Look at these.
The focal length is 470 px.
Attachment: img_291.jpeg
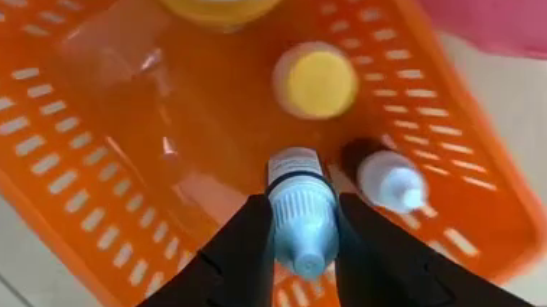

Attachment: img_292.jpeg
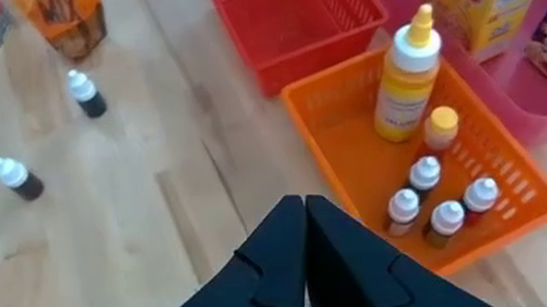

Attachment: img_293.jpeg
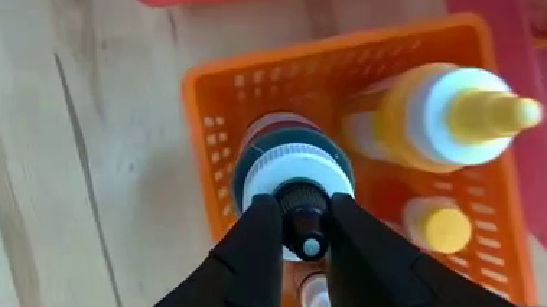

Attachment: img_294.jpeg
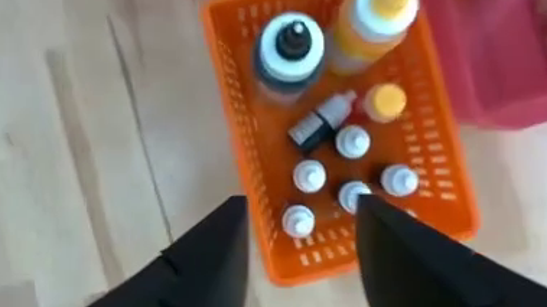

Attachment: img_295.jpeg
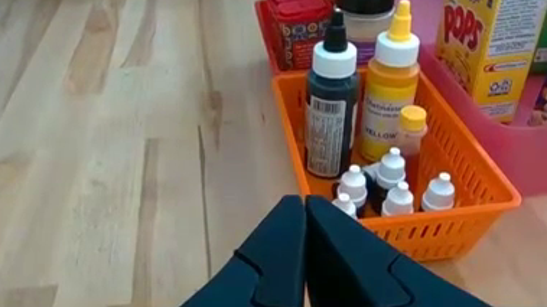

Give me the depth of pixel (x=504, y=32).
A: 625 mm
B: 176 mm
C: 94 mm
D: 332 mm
D
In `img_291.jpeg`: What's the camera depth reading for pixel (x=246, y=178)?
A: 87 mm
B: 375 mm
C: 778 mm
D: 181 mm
D
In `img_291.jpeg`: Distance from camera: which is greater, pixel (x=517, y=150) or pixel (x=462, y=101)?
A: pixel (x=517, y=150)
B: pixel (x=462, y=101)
A
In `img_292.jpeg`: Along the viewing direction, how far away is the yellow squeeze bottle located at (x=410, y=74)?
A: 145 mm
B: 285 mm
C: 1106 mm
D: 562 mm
B
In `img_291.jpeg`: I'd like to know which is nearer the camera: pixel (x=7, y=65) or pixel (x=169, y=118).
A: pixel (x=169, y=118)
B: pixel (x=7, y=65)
B
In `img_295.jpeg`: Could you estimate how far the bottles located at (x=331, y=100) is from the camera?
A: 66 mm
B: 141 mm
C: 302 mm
C
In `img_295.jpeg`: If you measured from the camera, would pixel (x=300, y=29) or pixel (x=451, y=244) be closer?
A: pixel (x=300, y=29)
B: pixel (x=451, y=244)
B
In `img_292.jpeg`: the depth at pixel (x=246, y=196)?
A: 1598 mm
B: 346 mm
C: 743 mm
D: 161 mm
B
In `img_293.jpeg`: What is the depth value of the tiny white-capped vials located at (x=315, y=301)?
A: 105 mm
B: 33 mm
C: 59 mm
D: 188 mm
D
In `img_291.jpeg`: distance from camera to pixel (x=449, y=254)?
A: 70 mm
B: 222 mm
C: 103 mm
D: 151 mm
D
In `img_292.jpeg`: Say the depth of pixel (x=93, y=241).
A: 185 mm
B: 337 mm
B
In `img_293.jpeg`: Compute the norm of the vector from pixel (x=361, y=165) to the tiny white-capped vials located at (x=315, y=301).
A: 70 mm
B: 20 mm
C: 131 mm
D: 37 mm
A
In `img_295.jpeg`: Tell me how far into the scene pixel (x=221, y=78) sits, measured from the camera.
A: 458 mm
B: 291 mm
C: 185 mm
A
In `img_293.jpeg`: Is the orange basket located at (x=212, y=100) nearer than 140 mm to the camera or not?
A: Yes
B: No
B
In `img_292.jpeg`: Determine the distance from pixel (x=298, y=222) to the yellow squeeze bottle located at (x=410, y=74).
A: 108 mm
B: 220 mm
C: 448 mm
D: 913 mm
B
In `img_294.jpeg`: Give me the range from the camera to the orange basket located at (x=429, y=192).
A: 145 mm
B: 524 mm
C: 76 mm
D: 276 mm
D
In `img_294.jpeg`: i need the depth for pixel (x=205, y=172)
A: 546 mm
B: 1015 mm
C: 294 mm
C
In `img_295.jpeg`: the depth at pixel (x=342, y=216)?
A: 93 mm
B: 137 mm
A
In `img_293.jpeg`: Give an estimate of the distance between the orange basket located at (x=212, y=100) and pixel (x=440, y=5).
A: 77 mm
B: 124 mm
B
